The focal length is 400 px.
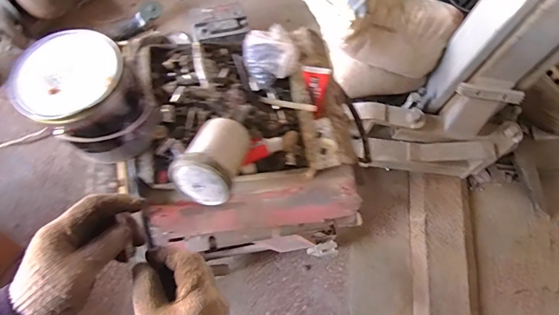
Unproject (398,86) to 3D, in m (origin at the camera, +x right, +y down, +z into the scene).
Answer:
(0.508, -0.303, 1.694)

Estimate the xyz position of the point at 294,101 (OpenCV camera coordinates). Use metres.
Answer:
(0.030, -0.114, 0.808)

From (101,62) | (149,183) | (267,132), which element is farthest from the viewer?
(267,132)

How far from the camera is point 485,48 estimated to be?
129.7 centimetres

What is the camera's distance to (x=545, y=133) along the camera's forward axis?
1.821 meters

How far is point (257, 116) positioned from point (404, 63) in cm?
100.0

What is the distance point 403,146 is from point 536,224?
0.680 meters

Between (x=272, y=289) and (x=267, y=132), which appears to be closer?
(x=267, y=132)

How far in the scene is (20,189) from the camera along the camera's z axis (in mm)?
1608

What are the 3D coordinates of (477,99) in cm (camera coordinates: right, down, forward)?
(72.6, -21.1, 145.0)

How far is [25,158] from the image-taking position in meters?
1.599

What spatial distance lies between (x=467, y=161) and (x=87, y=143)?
4.721 feet

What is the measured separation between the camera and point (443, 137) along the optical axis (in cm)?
161.5

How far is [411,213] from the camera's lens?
1.648 m

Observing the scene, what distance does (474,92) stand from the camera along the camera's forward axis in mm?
1433

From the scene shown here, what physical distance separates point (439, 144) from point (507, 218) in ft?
1.481

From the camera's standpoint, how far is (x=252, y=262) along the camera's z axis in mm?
1525

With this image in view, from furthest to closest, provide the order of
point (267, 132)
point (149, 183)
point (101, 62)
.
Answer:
point (267, 132)
point (149, 183)
point (101, 62)

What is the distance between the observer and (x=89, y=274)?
1.323ft

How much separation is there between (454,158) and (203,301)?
1.453 meters

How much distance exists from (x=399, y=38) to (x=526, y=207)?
3.202 ft

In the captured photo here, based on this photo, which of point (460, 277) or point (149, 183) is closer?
point (149, 183)
